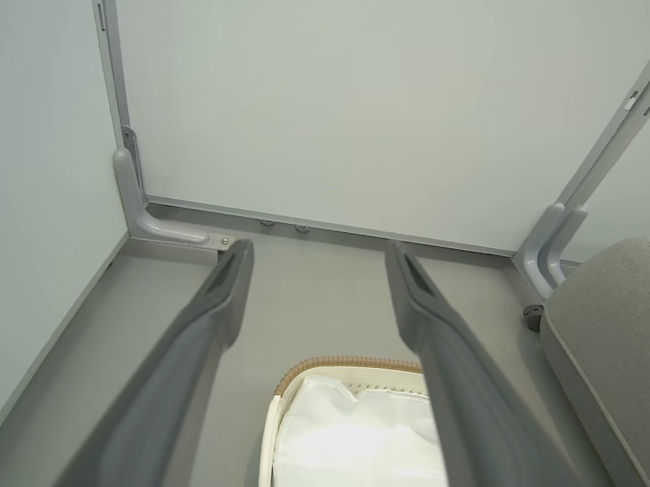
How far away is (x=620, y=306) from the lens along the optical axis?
1.690 feet

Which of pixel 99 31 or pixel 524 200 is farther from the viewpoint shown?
pixel 524 200

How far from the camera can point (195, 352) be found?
70 millimetres

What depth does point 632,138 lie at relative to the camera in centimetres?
69.0

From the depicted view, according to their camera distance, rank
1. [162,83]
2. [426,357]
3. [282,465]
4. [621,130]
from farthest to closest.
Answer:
[621,130] → [162,83] → [282,465] → [426,357]

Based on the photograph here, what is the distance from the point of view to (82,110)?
429 mm

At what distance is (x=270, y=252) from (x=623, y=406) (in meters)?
0.69

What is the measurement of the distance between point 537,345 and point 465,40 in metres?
0.65

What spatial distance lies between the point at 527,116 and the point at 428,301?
28.91 inches

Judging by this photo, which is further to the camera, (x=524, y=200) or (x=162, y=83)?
(x=524, y=200)

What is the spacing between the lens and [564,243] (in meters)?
0.84

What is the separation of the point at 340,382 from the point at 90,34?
23.25 inches

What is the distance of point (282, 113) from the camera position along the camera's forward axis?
0.63 m

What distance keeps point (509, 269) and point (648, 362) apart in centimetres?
49.2

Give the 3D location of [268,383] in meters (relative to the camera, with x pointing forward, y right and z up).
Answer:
(0.555, -0.094, -0.235)

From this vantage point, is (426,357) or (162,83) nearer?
(426,357)

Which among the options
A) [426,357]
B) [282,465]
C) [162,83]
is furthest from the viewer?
[162,83]

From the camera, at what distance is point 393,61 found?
1.911ft

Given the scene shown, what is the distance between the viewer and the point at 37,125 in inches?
13.87

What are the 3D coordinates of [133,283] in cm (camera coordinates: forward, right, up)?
(64.9, -38.7, -8.1)

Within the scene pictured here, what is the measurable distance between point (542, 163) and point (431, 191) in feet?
0.78

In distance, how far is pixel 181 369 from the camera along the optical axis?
0.07 m

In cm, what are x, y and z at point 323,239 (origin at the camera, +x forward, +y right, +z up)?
(87.7, -0.3, 1.1)
